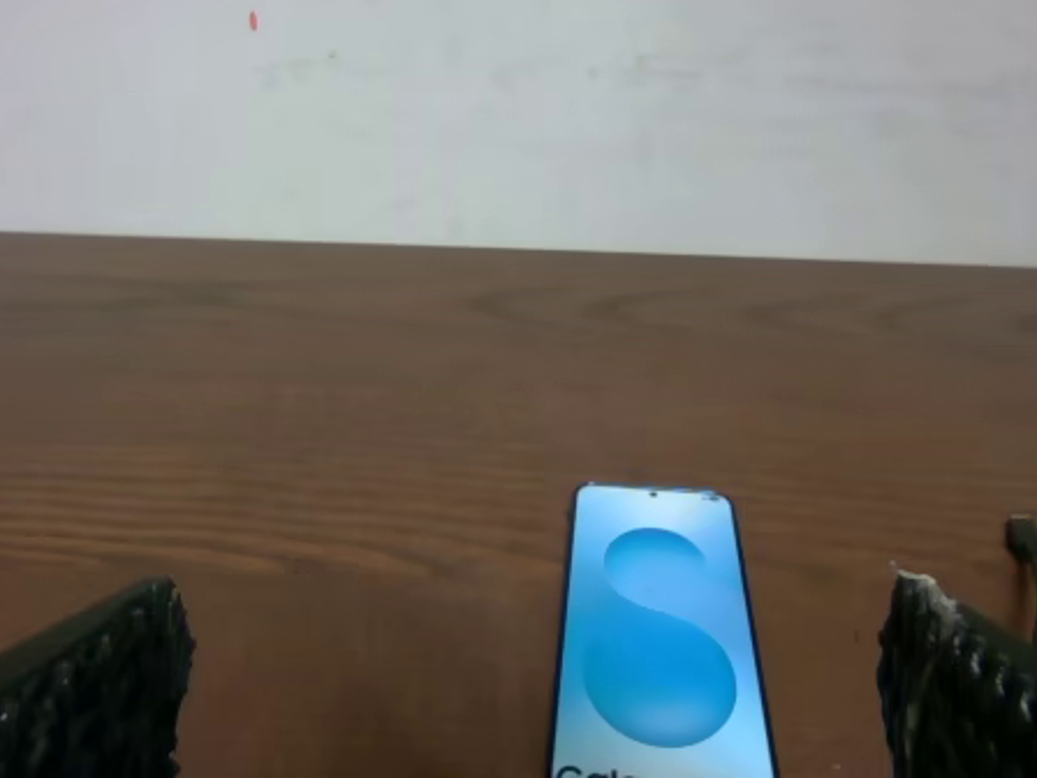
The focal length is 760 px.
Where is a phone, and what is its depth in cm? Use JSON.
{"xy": [660, 688], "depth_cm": 26.6}
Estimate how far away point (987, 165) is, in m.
0.589
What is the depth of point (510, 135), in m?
0.573
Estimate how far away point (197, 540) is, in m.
0.328
